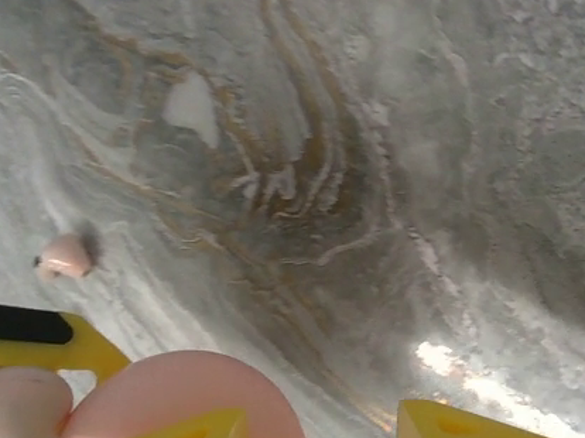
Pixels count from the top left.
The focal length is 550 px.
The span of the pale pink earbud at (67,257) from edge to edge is 2 centimetres.
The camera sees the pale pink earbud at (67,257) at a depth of 19 centimetres.
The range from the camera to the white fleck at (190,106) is 15 centimetres.
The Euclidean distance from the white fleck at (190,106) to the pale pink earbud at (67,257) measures 7 centimetres.
